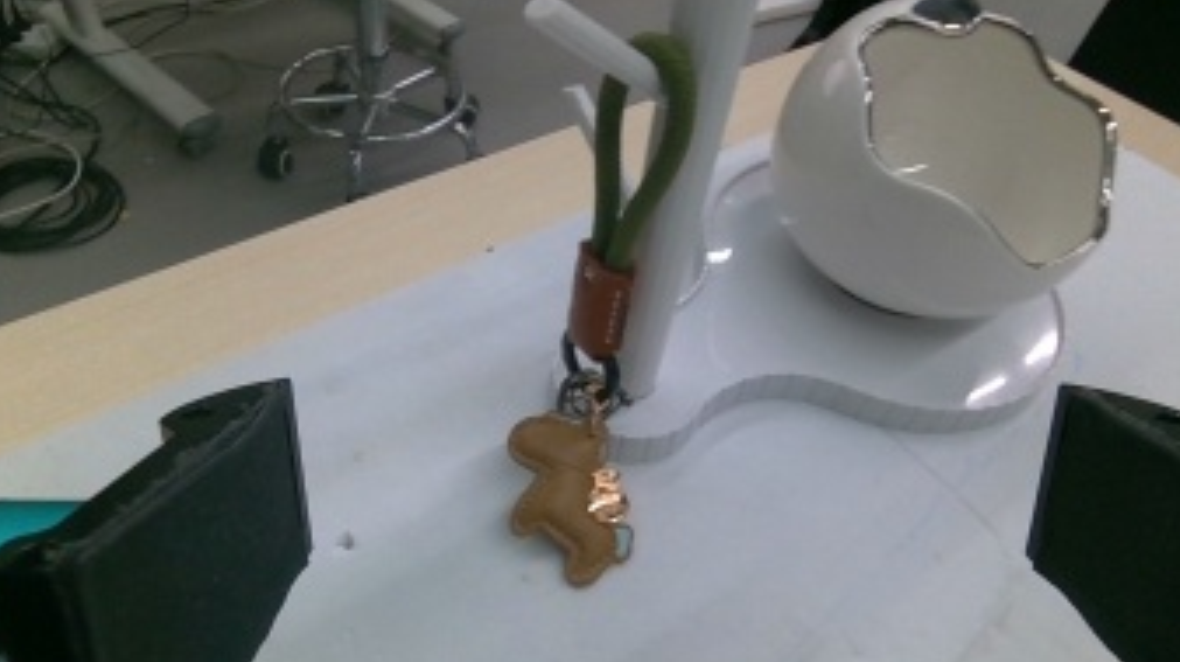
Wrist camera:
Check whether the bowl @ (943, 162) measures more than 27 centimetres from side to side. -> No
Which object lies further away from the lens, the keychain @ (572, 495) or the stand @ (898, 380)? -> The stand
